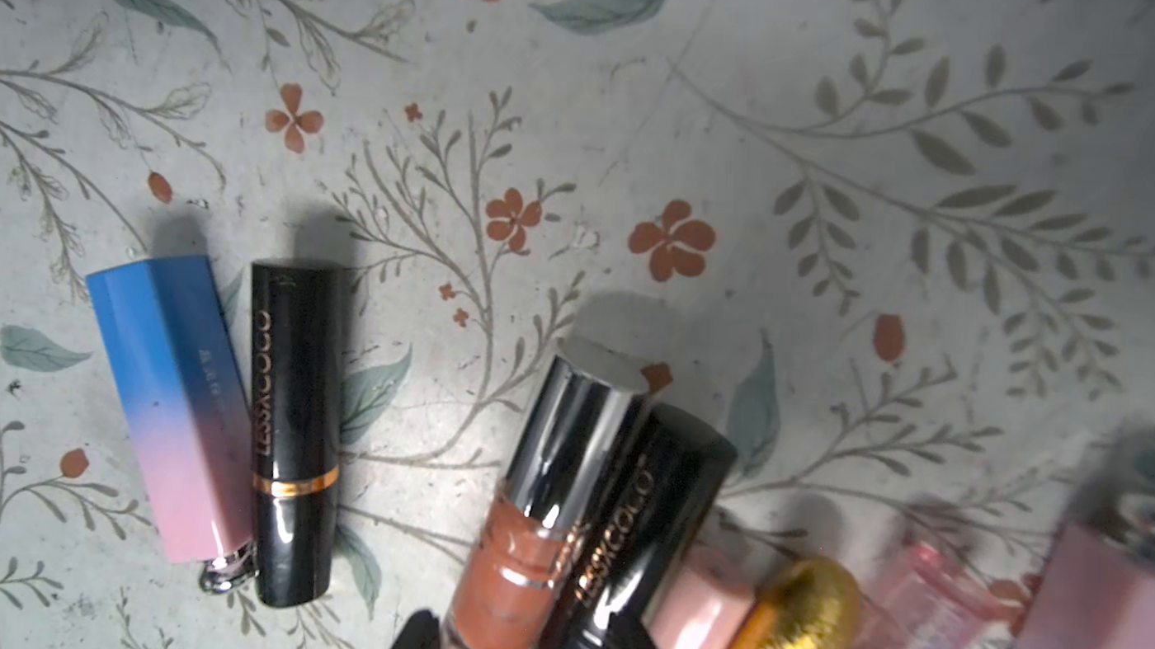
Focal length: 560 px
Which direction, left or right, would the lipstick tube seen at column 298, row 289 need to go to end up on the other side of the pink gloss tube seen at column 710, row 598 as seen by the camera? right
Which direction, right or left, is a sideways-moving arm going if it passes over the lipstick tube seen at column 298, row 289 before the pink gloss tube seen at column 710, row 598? right
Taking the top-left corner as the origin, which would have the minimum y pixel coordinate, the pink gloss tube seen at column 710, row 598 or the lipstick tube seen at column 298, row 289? the lipstick tube
